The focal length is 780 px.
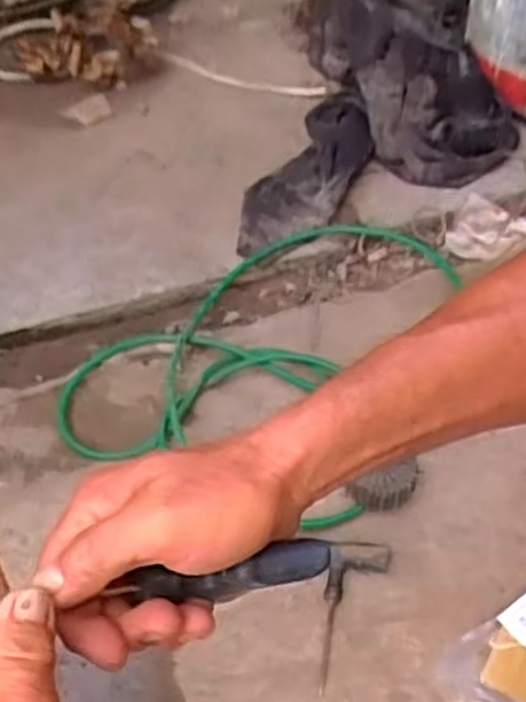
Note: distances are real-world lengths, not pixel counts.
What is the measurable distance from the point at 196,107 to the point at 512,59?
459 mm

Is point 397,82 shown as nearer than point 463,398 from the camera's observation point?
No

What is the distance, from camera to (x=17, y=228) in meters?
1.070

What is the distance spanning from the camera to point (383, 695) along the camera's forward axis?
63.2 centimetres

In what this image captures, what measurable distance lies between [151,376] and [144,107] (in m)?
0.533

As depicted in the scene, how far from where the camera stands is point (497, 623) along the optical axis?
0.640 m

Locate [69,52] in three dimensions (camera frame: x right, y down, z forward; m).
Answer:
(-0.283, -0.436, 1.277)

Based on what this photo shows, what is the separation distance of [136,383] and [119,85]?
24.77 inches

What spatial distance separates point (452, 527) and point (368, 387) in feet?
1.418

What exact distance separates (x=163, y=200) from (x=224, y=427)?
0.388 meters

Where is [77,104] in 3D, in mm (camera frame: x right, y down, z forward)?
(-269, -355, 1252)

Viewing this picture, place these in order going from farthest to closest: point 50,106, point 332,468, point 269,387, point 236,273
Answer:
point 50,106, point 236,273, point 269,387, point 332,468

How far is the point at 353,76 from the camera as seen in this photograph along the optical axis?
1.212 m

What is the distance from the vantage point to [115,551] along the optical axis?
301mm

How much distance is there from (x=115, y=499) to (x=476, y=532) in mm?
494

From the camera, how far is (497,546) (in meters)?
0.714

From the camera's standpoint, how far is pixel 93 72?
4.183 ft

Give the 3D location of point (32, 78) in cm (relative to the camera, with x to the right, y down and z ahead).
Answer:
(-33.4, -39.3, 126.3)

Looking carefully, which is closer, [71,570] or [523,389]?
[71,570]

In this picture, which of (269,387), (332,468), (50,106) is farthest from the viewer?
(50,106)

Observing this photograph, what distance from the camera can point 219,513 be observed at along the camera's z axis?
310 mm

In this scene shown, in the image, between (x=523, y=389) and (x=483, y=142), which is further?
(x=483, y=142)

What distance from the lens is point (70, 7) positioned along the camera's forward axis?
50.22 inches
